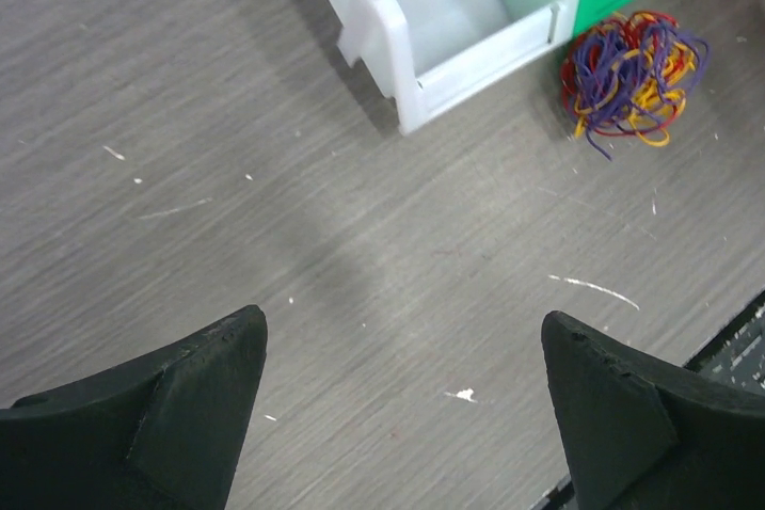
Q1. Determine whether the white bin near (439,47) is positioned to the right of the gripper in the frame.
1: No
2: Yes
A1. 2

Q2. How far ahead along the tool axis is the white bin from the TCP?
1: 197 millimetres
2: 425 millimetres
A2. 1

